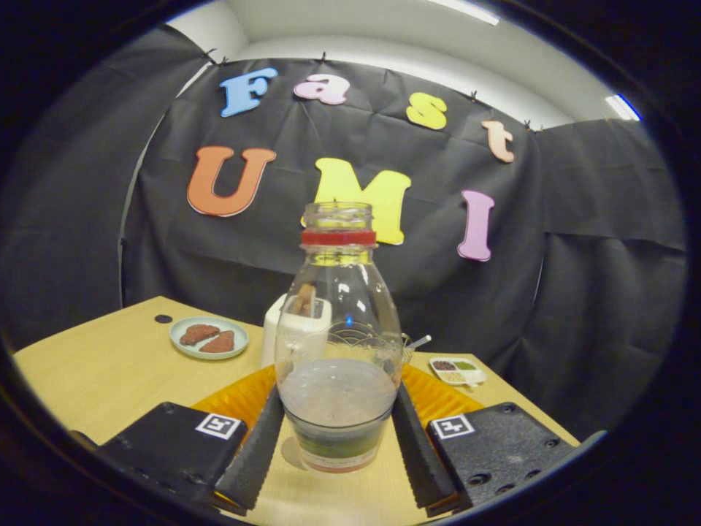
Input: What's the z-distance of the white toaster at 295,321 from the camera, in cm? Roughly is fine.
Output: 9 cm.
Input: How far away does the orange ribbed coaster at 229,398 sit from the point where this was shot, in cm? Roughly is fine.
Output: 8 cm.
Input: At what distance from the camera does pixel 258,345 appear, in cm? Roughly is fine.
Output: 51 cm.
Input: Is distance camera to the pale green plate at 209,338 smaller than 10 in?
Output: No.
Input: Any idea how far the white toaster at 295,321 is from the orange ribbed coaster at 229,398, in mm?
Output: 56 mm.
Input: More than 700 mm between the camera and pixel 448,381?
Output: No.
